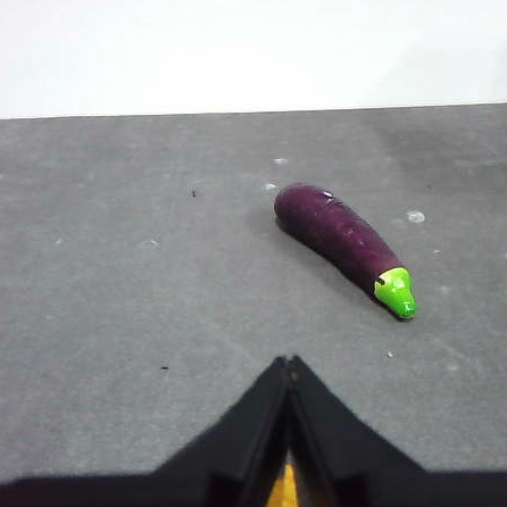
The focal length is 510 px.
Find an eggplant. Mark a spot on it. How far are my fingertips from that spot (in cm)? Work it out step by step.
Where the fingertips would meet: at (291, 393), depth: about 12.3 cm
Eggplant: at (348, 244), depth: about 36.5 cm
Forward = object depth - fingertip depth = 36.5 - 12.3 = 24.2 cm
Right of the fingertips: about 4.2 cm
Down from the fingertips: about -4.7 cm
Distance = sqrt(forward^2 + right^2 + down^2) = sqrt(24.2^2 + 4.2^2 + (-4.7)^2) = 25.0 cm
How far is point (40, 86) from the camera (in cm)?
68.4
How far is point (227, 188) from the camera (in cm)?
51.7
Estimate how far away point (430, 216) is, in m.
0.460
